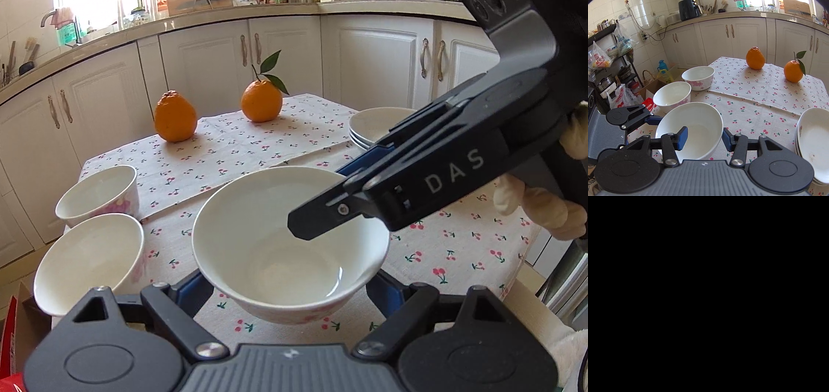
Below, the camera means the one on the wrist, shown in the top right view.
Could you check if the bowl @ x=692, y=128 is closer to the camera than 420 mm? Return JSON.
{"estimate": true}
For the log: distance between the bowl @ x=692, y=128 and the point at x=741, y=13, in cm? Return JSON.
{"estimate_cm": 105}
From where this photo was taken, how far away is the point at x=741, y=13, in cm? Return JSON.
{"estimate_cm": 77}
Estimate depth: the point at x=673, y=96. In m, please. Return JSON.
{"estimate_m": 0.34}
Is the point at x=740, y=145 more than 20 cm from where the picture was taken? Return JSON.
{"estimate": false}
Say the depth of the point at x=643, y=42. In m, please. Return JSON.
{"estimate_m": 1.38}
